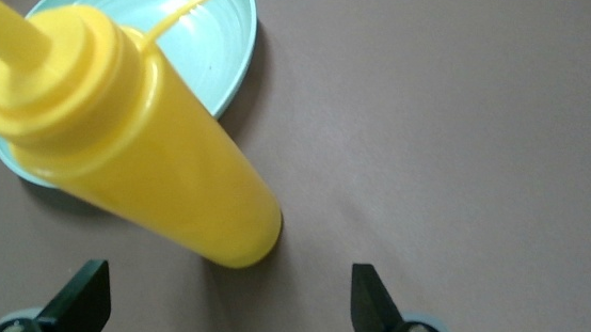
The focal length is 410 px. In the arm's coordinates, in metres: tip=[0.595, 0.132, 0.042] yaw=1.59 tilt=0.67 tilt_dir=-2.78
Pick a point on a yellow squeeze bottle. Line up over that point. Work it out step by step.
Yellow squeeze bottle: pixel (94, 112)
Spot straight below the gripper: (264, 288)
Error right in the image ≈ -0.001 m
Error up in the image ≈ 0.018 m
Image right, in the arm's axes = (cos(yaw), sin(yaw)) = (cos(1.59), sin(1.59)) = (-0.019, 1.000)
Image up, in the arm's axes = (-sin(yaw), cos(yaw)) = (-1.000, -0.019)
Move = error right · image right + error up · image up = -0.001 · (-0.019, 1.000) + 0.018 · (-1.000, -0.019) = (-0.018, -0.001) m
Target = tip + move = (0.595, 0.132) + (-0.018, -0.001) = (0.577, 0.131) m
Distance to move = √((-0.018)² + (-0.001)²) = 0.018 m
Lined up before the move (within 0.02 m)? 0.018 < 0.02, so yes
